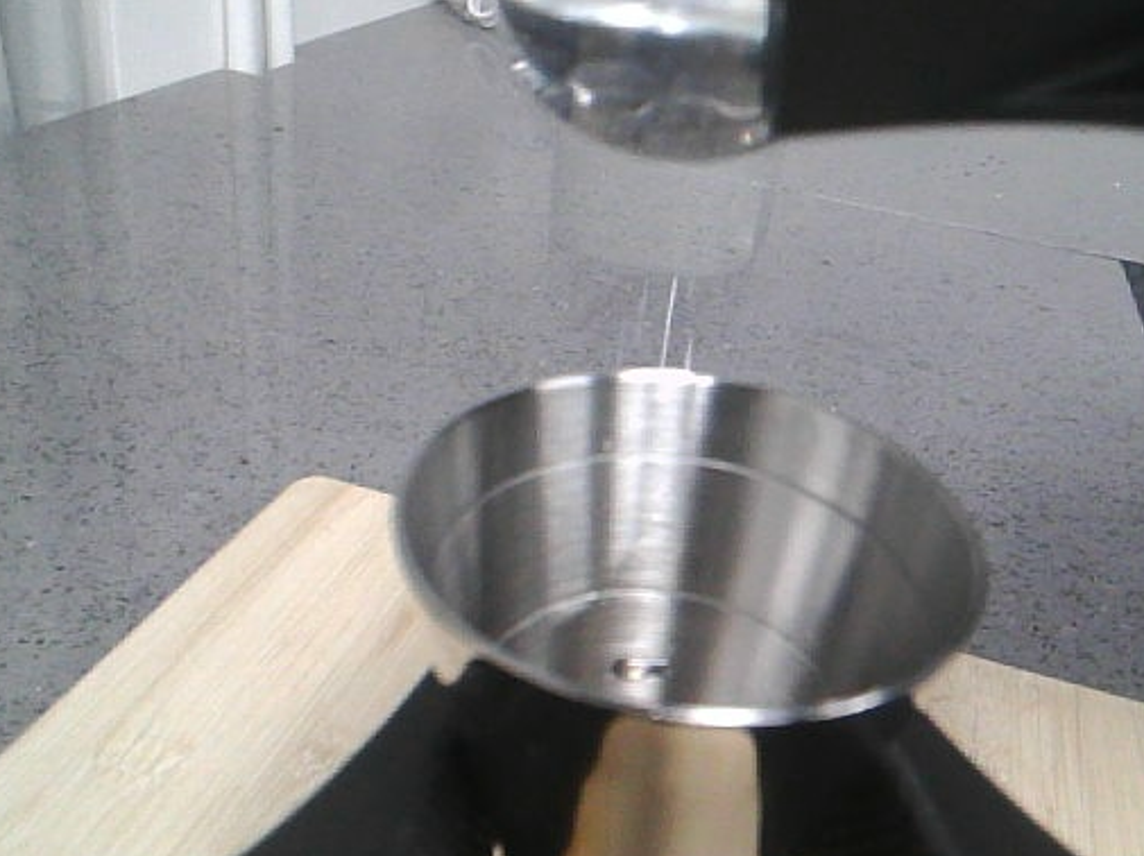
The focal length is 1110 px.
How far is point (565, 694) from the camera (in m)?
0.074
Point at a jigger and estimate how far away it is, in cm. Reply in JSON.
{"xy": [687, 571], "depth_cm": 12.0}
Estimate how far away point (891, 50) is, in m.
0.102
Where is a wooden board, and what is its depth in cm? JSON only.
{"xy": [279, 657], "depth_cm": 28.4}
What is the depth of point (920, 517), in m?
0.101
